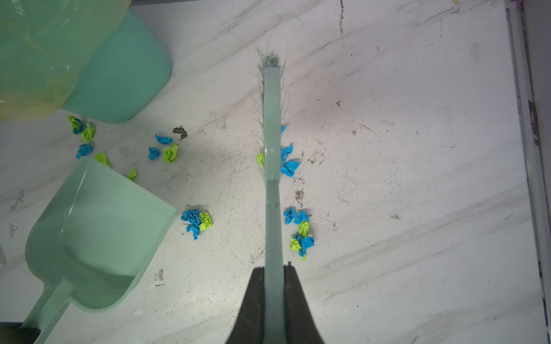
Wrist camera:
Give the depth of the spot at pixel column 428, row 161 relative to the camera. Give it in millimetres.
approximately 318 mm
Along the viewing direction, how far away is the spot at pixel column 445, row 202 (millimetres)?
approximately 307 mm
What's the camera's distance to the spot at pixel column 381, row 28 (millimetres)?
approximately 356 mm
what depth is the spot at pixel column 222, row 25 at
Give it in millimetres.
approximately 396 mm
Compared with the spot at pixel column 244, row 57, is the spot at pixel column 314, row 206 closer to the camera?
yes
